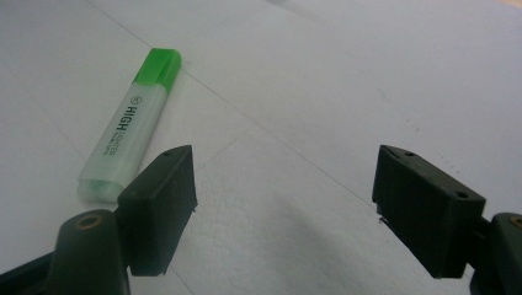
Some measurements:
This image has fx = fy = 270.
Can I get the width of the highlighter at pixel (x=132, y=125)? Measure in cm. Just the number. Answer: 2.5
